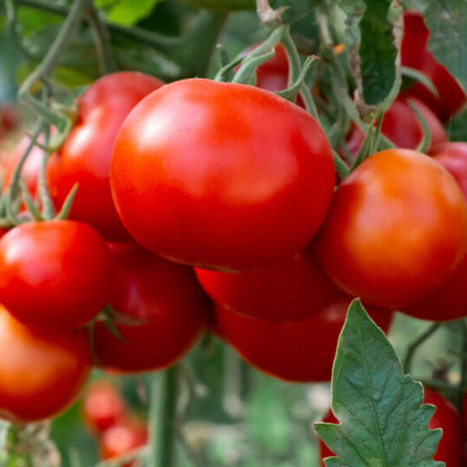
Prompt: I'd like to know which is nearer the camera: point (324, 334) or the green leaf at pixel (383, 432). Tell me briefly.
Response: The green leaf at pixel (383, 432), I think.

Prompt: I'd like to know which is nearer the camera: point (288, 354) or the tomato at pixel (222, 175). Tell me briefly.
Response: The tomato at pixel (222, 175), I think.

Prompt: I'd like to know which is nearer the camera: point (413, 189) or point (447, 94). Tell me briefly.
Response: Point (413, 189), I think.

